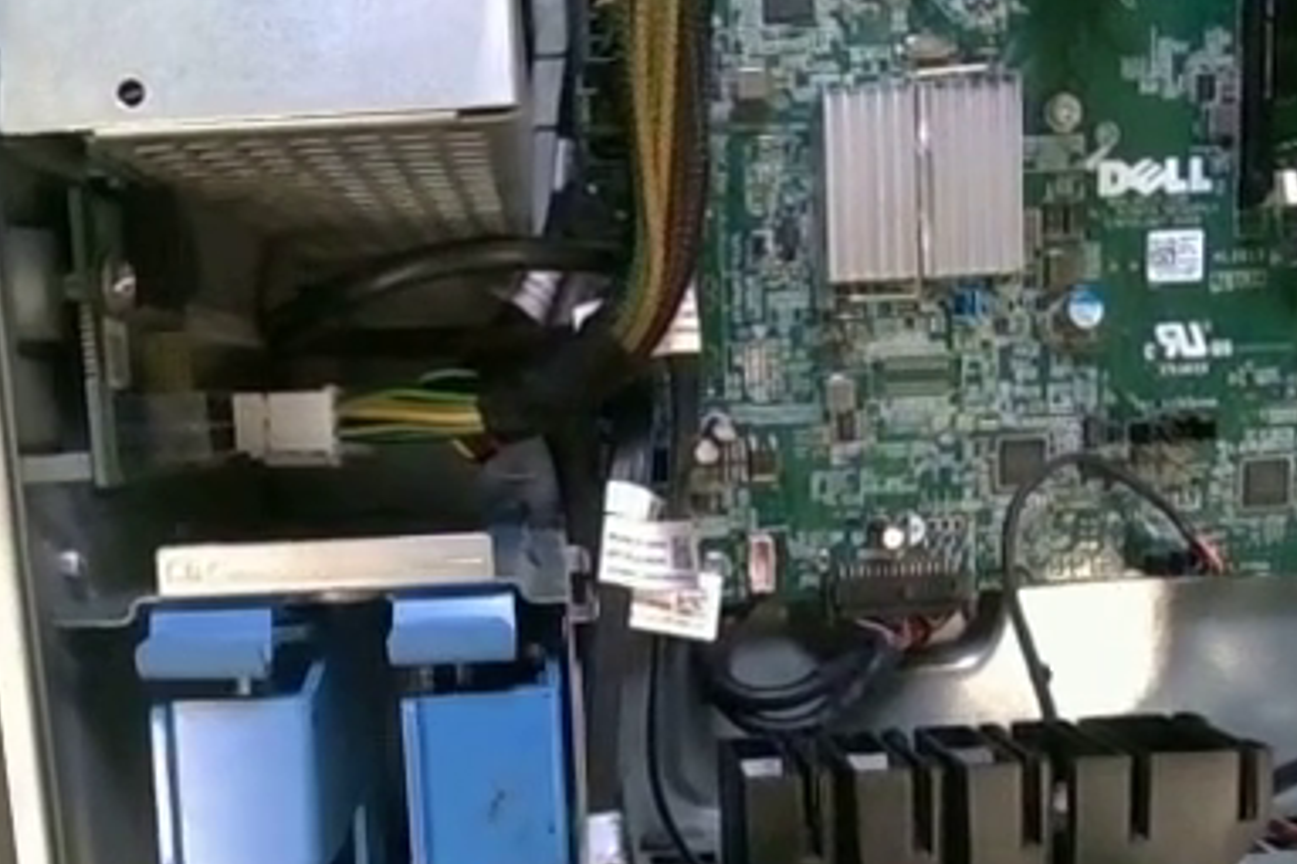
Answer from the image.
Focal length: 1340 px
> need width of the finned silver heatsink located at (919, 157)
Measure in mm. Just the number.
43
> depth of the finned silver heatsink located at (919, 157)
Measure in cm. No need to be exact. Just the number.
29
